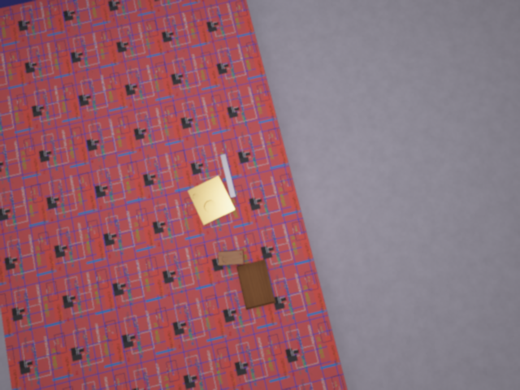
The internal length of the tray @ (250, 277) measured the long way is 0.139 m.
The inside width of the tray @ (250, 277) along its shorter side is 0.096 m.
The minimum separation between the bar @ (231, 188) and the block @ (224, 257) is 0.178 m.
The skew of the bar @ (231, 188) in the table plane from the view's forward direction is 14°.
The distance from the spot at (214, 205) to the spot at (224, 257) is 0.187 m.
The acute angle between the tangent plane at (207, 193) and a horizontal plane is 0°.
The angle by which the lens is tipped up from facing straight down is 7°.
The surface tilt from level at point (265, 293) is 0°.
